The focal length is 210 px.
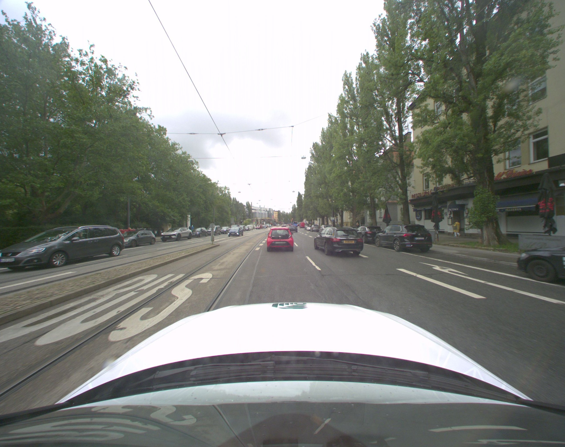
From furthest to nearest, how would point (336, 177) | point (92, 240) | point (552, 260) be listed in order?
1. point (336, 177)
2. point (92, 240)
3. point (552, 260)

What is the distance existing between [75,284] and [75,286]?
35 cm

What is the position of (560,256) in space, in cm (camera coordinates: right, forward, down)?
(701, 541, 85)

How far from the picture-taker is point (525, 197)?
50.9ft

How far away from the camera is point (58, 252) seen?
8797 mm

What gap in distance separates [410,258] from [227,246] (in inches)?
471

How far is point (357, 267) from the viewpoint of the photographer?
7.79m

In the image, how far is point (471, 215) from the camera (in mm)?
13095

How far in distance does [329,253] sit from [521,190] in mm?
17507

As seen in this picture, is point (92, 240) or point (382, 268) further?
point (92, 240)

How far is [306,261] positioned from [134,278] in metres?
6.06

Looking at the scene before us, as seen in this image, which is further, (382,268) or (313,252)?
(313,252)

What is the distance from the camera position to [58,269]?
27.1 ft

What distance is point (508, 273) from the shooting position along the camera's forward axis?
6776 mm

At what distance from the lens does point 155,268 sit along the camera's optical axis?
7.72 metres

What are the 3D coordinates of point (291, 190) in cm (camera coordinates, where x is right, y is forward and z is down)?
(125, 5140, -758)

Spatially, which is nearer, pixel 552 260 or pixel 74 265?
pixel 552 260

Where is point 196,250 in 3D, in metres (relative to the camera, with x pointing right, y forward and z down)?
(-5.22, 12.23, 1.62)

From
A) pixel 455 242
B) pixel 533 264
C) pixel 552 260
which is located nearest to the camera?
pixel 552 260

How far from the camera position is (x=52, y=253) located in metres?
8.61

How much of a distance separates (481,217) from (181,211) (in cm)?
4296

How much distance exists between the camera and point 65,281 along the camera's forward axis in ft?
18.9

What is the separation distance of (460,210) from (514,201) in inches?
226
